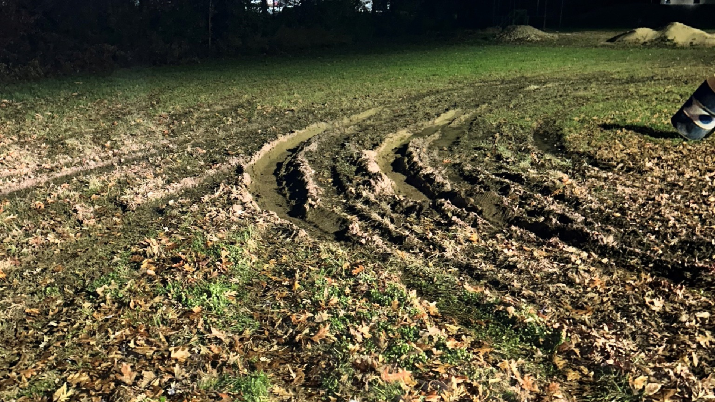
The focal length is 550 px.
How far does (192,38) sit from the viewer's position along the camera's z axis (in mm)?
23859

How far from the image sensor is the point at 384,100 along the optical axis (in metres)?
13.6

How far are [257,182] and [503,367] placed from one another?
16.9 feet

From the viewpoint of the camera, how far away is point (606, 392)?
3.72 m

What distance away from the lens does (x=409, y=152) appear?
9.29m

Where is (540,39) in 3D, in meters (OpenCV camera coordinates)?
(9.47, -8.34, 28.36)

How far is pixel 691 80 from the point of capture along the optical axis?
14.6 meters

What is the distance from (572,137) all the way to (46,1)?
21159 mm

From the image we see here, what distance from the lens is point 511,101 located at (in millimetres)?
13156

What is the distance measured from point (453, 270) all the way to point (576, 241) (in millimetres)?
1523

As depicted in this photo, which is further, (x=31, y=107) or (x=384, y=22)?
(x=384, y=22)

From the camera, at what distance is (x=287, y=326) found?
176 inches

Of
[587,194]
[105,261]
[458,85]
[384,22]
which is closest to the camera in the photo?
[105,261]

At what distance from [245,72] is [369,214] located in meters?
13.2

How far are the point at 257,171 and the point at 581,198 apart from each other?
4.73 m

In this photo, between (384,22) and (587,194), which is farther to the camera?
(384,22)

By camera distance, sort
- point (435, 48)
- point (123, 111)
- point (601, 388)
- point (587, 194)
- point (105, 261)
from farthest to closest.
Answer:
point (435, 48)
point (123, 111)
point (587, 194)
point (105, 261)
point (601, 388)

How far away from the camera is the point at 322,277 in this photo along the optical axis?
17.0 feet

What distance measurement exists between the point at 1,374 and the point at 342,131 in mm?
7683

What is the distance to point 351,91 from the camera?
14.7 metres

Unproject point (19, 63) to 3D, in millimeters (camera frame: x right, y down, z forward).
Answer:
(-11455, -4646, 18594)

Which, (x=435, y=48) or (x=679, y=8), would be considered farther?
(x=679, y=8)

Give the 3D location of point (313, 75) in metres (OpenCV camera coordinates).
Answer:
(-1.40, -4.01, 17.52)
